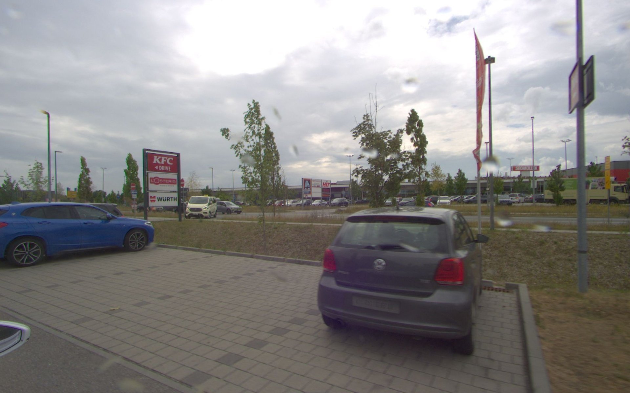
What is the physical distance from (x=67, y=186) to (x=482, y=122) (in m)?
80.1

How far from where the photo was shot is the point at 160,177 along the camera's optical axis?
66.4 ft

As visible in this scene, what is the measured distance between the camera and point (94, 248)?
29.9 ft

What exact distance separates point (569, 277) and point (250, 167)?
38.9 feet

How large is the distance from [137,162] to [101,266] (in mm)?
33312

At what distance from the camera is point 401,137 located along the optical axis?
38.3 ft

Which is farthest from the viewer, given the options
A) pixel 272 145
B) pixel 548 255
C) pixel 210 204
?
pixel 210 204

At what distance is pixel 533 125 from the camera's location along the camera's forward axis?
39.0 meters

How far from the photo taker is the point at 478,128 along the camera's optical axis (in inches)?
378

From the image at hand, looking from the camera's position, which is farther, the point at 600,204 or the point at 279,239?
the point at 600,204

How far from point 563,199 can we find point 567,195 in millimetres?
3625

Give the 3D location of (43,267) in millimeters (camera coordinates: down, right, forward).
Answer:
(1485, -6500, 7693)

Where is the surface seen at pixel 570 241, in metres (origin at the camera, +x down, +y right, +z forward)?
(1.38, 9.28, 11.72)

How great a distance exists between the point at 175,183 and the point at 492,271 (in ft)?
60.8

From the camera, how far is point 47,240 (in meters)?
8.18

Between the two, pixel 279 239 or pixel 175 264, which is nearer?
pixel 175 264

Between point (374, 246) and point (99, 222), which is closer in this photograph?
point (374, 246)

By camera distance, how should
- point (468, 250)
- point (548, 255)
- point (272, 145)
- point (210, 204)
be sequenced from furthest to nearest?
point (210, 204), point (272, 145), point (548, 255), point (468, 250)

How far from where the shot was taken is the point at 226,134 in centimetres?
1350

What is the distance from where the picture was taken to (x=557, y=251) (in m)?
11.5

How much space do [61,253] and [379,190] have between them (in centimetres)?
1019

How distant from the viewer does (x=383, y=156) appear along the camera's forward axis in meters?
10.1

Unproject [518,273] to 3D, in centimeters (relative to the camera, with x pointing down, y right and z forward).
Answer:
(234, 699, 1106)
